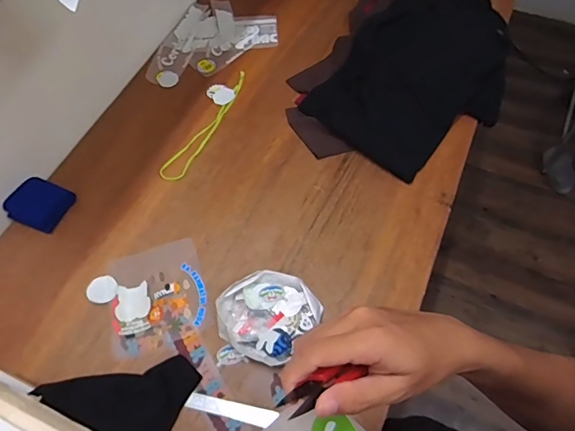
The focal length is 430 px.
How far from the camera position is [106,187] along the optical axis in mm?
1014

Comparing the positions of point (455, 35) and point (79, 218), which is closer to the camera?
point (79, 218)

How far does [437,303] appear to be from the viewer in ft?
5.351

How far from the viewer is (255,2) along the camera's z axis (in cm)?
131.1

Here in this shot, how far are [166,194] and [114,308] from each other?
285 millimetres

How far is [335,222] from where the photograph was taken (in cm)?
94.0

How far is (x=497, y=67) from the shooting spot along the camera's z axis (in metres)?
1.089

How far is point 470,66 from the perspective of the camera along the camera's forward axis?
3.533 feet

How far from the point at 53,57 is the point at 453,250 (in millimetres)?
1493

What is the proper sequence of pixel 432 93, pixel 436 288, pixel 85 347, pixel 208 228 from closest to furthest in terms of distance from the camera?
pixel 85 347
pixel 208 228
pixel 432 93
pixel 436 288

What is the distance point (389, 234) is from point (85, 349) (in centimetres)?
65.8

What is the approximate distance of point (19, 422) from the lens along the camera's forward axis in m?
0.609

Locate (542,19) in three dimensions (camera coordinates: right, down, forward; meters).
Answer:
(1.412, -1.087, 2.353)

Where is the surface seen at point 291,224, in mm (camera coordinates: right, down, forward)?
(8, 19, 939)

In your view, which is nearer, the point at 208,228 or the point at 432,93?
the point at 208,228

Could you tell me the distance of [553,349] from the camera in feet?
5.251

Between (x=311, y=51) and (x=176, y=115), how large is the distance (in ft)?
1.326

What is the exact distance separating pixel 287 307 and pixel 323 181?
0.313 meters

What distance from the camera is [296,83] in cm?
112.8

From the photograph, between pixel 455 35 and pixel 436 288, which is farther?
pixel 436 288

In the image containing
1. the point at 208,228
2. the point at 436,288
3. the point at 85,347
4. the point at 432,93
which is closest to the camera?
the point at 85,347

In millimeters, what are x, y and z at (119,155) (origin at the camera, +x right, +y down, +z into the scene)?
(-418, -149, 1060)

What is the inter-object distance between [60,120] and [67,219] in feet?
0.797
